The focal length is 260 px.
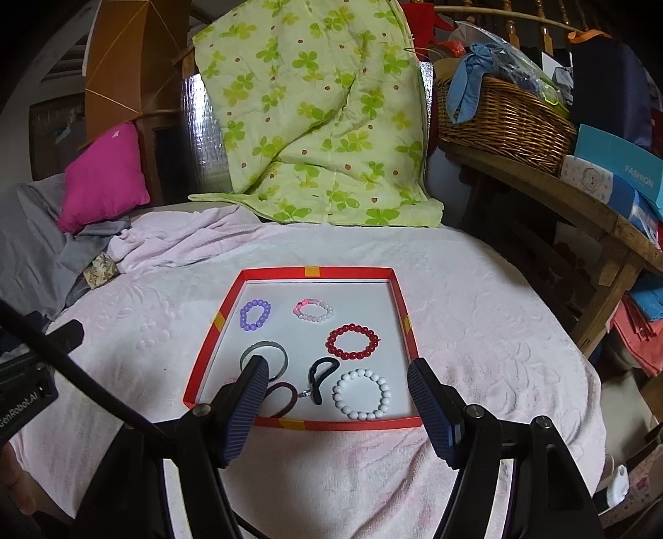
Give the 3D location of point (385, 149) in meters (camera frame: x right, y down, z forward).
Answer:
(0.172, -0.502, 0.780)

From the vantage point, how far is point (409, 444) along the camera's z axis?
225 millimetres

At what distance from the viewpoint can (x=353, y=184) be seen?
77.5 centimetres

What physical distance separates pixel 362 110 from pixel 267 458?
0.982m

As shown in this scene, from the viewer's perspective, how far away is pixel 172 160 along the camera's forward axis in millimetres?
805

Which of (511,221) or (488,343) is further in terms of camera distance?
(511,221)

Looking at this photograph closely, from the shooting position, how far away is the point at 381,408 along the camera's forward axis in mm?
256

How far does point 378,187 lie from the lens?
777mm

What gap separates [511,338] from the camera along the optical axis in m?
0.339

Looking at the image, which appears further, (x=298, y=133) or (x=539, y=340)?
(x=298, y=133)

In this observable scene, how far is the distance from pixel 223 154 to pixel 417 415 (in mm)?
1087

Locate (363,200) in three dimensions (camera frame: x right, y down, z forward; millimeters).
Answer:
(87, -289, 763)

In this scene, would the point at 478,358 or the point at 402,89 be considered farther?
the point at 402,89

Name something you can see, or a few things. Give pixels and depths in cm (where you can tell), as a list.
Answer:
- green flowered quilt [315,120]: 74.1 cm
- wicker basket [504,120]: 42.6 cm
- shallow red-rimmed tray [400,303]: 37.4 cm
- dark red hair tie [282,400]
- purple bead bracelet [255,314]
- grey bangle [264,355]

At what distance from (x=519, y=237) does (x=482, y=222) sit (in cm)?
29.1

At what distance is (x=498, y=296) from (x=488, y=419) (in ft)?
1.471

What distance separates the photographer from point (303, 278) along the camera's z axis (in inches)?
17.26

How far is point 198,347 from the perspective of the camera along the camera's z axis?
331mm
